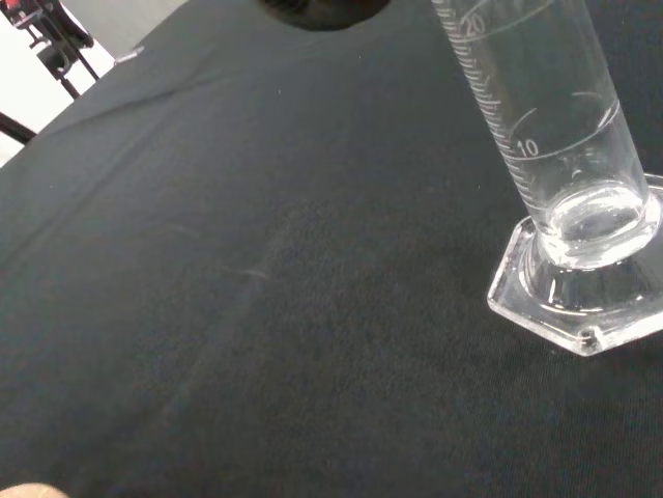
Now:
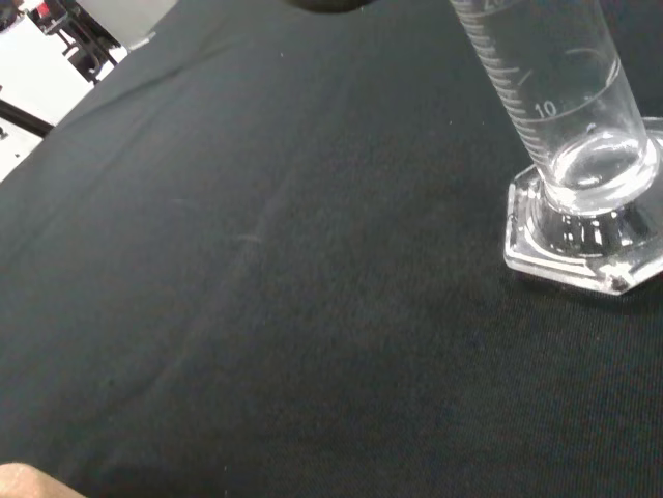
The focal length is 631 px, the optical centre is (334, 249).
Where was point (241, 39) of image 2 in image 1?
[237, 69]
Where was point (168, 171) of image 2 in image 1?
[165, 196]
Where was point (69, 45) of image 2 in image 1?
[36, 39]
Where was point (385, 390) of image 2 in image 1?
[392, 433]
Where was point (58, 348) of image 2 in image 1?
[57, 367]
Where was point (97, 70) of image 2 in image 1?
[66, 69]
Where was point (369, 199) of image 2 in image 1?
[372, 248]
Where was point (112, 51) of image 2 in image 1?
[83, 51]
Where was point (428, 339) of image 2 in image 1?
[431, 388]
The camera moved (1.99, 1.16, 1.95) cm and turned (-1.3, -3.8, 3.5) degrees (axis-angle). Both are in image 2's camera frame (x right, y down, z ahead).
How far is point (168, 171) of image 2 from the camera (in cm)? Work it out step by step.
Same point in image 1: (165, 196)
Lens distortion: small
Without the rotation = (165, 196) rotated by (1.3, 3.8, -3.5) degrees = (206, 192)
Shift in x = 206 − 168 = 38 px
Pixels from centre = 206 − 334 = -128 px
Depth = (focal length × move right − pixels from centre × move ahead) / shift = (631 × 1.99 − (-128) × 1.95) / 38 = (1255.69 − (-249.6)) / 38 = 1505.29 / 38 = 39.6 cm
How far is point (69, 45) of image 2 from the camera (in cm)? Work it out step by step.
Same point in image 1: (36, 39)
Lens distortion: small
Without the rotation = (36, 39) rotated by (1.3, 3.8, -3.5) degrees = (71, 46)
Shift in x = 71 − 69 = 2 px, too small to triangulate
Depth ≈ 329.4 cm
